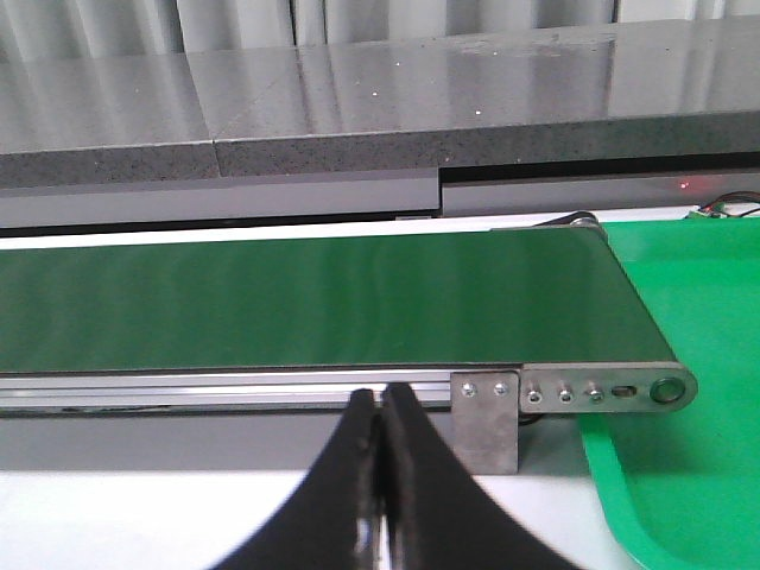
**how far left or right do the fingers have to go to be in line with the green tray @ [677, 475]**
About 15.2 cm to the right, I think.

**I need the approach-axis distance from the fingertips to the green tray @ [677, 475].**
About 15.2 cm, forward only.

